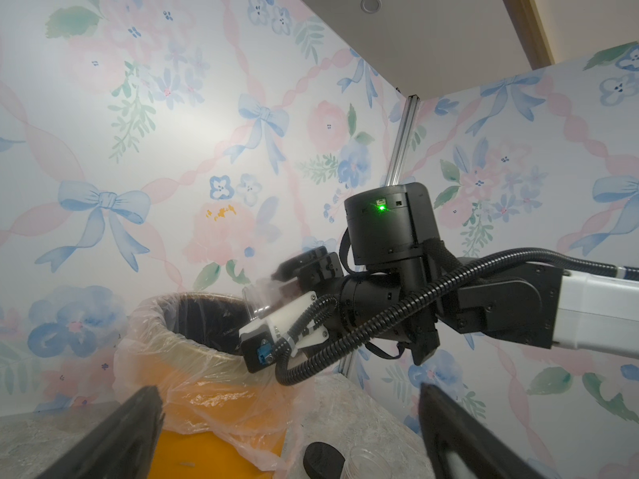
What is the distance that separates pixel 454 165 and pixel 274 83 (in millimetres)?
583

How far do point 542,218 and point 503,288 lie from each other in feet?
2.062

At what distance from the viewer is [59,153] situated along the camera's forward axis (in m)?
0.424

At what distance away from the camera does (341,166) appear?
0.864 metres

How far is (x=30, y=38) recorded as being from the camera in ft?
1.269

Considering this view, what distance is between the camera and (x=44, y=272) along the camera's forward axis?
42.3 cm

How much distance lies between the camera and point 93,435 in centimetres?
6.3

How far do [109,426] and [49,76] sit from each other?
23.81 inches

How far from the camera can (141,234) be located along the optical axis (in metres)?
0.519

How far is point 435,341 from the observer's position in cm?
23.0

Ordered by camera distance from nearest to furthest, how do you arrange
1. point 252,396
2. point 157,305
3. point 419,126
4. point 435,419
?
1. point 435,419
2. point 252,396
3. point 157,305
4. point 419,126

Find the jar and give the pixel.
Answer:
(258,301)

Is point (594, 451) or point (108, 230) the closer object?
point (108, 230)

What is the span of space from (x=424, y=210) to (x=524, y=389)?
2.158ft

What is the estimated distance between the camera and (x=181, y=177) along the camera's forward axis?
0.558 m

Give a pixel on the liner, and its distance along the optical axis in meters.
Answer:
(203, 394), 0.250 meters

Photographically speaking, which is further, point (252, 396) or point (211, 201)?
point (211, 201)

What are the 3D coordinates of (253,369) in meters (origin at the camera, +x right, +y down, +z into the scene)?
(-0.064, 0.116, 0.248)

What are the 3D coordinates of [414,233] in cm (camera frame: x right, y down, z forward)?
(7.8, -0.4, 23.5)
